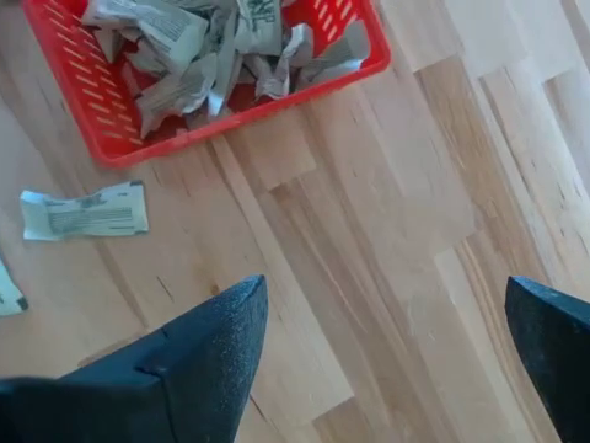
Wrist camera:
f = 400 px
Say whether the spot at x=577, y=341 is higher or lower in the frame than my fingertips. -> lower
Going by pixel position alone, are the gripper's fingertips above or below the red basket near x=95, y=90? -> below
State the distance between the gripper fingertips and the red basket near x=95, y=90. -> 18.3 centimetres
